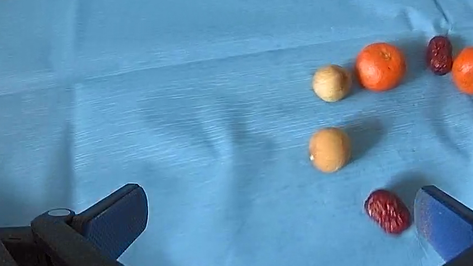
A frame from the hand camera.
If the wrist camera were aimed at the pale round fruit at (x=331, y=82), which way should it pan to aim at the dark red date at (x=439, y=54), right or left? Answer: Right.
Facing the camera, which way do I nudge the pale round fruit at (x=331, y=82) so it gets nearer the dark red date at (x=439, y=54), my left or right? Answer: Left.
The wrinkly red date at (x=388, y=211) would fall on which page of a book spread, left or right, if the image is printed as-is? Answer: Right.
Is the blue cloth at (x=129, y=63) closer to the image's right edge than to its left edge? Answer: No.
